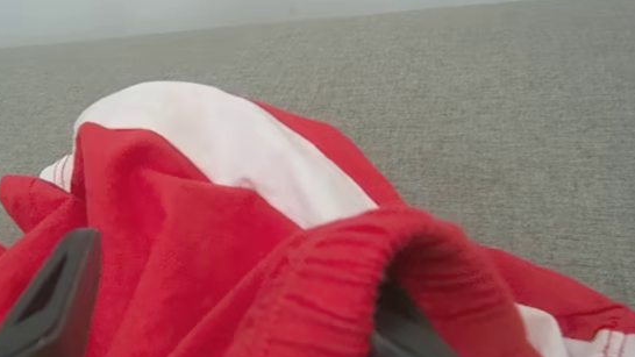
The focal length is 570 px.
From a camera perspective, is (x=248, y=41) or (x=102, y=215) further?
(x=248, y=41)

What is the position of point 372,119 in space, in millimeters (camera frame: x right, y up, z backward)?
(24, 27, -264)

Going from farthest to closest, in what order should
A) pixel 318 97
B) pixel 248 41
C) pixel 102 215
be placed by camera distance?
pixel 248 41 > pixel 318 97 > pixel 102 215

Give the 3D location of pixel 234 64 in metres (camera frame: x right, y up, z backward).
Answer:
(-0.048, 0.066, -0.323)

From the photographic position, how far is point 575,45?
0.291 metres

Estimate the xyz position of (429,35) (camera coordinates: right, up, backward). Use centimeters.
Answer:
(5.9, 7.7, -32.0)

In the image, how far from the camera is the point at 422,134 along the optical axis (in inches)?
9.87

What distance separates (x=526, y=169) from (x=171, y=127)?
13.5cm

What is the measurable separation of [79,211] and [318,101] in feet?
0.425

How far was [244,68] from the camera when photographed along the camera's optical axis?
1.047 feet

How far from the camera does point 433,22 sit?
0.336 m

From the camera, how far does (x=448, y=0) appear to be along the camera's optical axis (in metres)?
0.484

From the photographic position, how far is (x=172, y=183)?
177mm

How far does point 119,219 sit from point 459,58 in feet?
0.626

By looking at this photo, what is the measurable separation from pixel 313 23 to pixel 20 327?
307 millimetres

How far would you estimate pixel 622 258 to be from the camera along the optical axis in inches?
7.73

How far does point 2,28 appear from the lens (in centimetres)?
57.8

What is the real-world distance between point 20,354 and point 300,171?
12.4cm

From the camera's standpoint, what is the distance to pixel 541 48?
11.50 inches

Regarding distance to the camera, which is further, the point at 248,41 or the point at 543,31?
the point at 248,41

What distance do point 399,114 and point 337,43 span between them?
8.3cm

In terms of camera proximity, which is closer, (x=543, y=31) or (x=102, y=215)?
(x=102, y=215)

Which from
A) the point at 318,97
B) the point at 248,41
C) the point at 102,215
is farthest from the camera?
the point at 248,41
